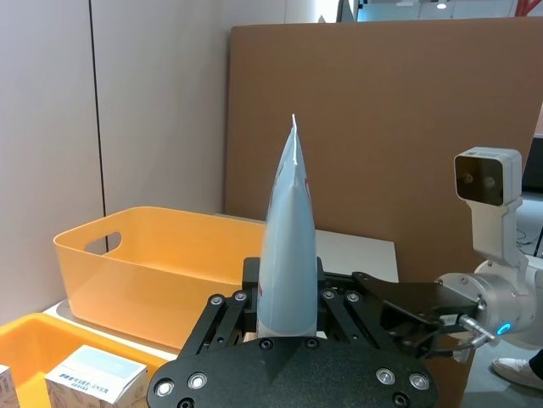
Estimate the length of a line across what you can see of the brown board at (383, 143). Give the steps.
Physical span ≈ 50.8 cm
Opposite edges: (383, 23), (383, 239)
Span in the image = 239 - 23 = 216 px
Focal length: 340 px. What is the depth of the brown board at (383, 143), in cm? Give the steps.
Depth = focal length * physical span / span in the image = 340 * 50.8 / 216 = 80.0 cm
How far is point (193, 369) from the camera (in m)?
0.115
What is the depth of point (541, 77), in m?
0.659
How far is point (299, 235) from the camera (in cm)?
13.3
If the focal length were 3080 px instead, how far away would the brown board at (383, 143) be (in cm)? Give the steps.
Depth = focal length * physical span / span in the image = 3080 * 50.8 / 216 = 724.4 cm
